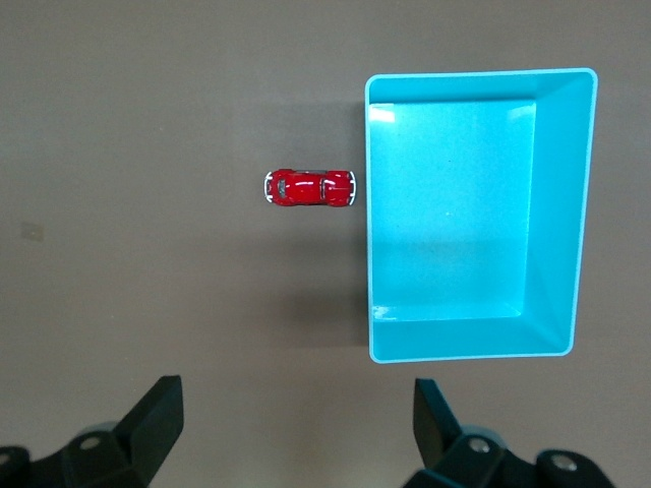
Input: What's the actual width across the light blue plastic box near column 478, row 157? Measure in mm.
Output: Approx. 252 mm.
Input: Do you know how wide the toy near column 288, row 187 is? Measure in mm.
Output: Approx. 43 mm.
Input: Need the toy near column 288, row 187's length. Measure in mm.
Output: Approx. 115 mm.
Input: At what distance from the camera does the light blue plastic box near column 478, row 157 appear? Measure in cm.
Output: Approx. 51.8 cm.
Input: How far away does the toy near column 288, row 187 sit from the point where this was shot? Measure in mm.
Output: Approx. 479 mm.
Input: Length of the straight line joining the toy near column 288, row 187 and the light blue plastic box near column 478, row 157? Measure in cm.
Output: Approx. 25.4 cm.
